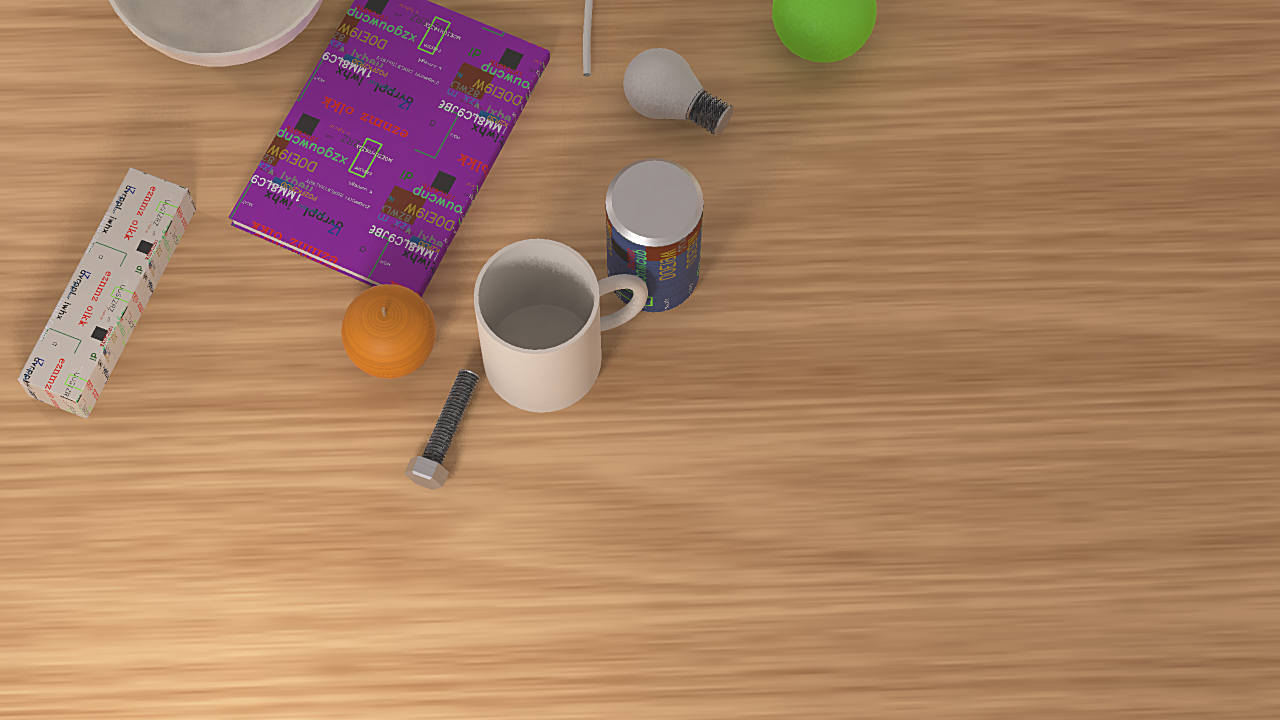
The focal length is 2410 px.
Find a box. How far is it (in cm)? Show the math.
Pixel: (107, 293)
Edge pixels: (49, 403), (165, 180)
Size in pixels = √((165 - 49)² + (403 - 180)²) = 251 px
Physical size ≈ 18.0 cm
Depth = focal length × physical size / size in pixels = 2410 × 18.0 / 251 = 172.8 cm
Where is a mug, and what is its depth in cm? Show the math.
Pixel: (545, 314)
Edge pixels: (478, 278), (601, 358)
Size in pixels = √((601 - 478)² + (358 - 278)²) = 147 px
Physical size ≈ 10.5 cm
Depth = focal length × physical size / size in pixels = 2410 × 10.5 / 147 = 172.1 cm
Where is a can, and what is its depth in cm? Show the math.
Pixel: (655, 231)
Edge pixels: (606, 235), (701, 235)
Size in pixels = 701 - 606 = 95 px
Physical size ≈ 6.4 cm
Depth = focal length × physical size / size in pixels = 2410 × 6.4 / 95 = 162.4 cm
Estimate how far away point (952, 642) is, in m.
1.64
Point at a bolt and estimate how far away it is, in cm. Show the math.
Pixel: (443, 434)
Edge pixels: (420, 485), (475, 374)
Size in pixels = √((475 - 420)² + (485 - 374)²) = 124 px
Physical size ≈ 9.0 cm
Depth = focal length × physical size / size in pixels = 2410 × 9.0 / 124 = 174.9 cm
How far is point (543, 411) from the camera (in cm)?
169.5
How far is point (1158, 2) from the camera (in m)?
1.82
